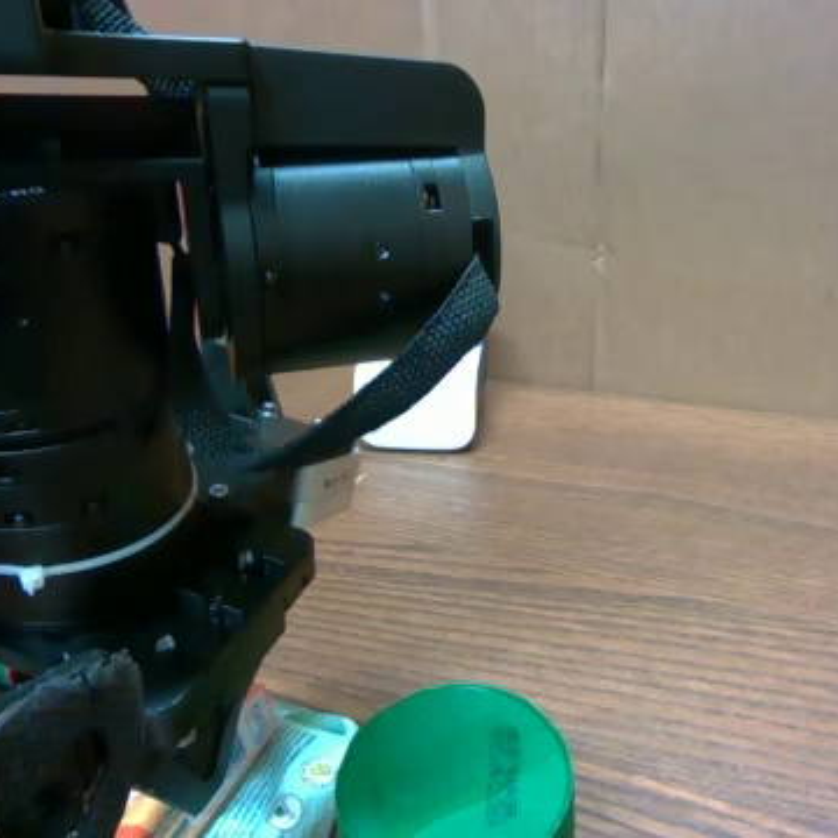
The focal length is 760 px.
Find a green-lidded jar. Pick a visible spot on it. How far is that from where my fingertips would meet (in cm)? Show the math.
Where the fingertips would meet: at (498, 693), depth ≈ 9.5 cm
Green-lidded jar: at (457, 771), depth ≈ 20.6 cm
Ahead = object depth - fingertip depth = 20.6 - 9.5 = 11.1 cm
Right of the fingertips ≈ -1.2 cm
Down from the fingertips ≈ 6.3 cm
Total distance = √(ahead² + right² + down²) = √(11.1² + (-1.2)² + 6.3²) = 12.8 cm
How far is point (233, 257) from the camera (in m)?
0.14
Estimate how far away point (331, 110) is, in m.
0.15
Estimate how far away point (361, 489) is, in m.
0.51
